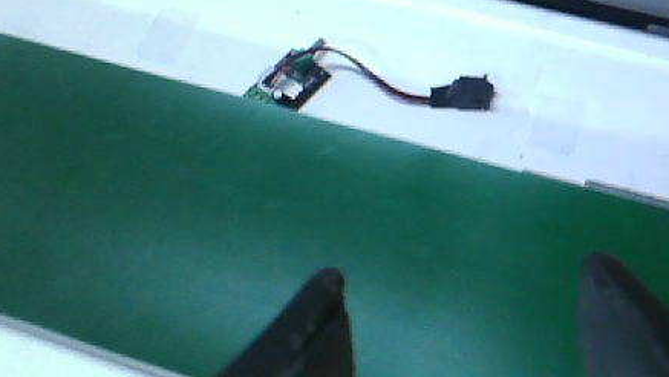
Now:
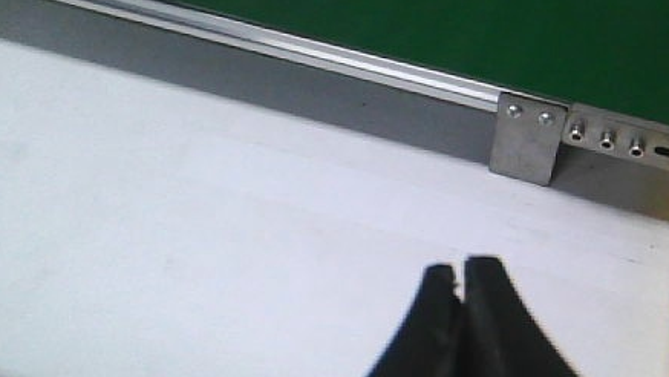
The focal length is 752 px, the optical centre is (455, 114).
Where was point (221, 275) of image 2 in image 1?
out of view
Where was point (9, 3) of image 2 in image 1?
out of view
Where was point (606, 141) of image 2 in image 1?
out of view
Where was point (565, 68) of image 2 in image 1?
out of view
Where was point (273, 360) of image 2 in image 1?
out of view
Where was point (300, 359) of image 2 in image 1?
out of view
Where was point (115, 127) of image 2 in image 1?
out of view
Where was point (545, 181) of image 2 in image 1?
out of view
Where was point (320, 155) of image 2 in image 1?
out of view
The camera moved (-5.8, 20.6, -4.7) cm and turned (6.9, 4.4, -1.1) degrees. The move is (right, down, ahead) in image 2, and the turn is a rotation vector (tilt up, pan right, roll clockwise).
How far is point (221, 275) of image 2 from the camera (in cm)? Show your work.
Same point in image 1: out of view, so can't triangulate
Depth ≈ 36.9 cm
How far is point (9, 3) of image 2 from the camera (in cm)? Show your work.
Same point in image 1: out of view, so can't triangulate
Depth ≈ 47.0 cm
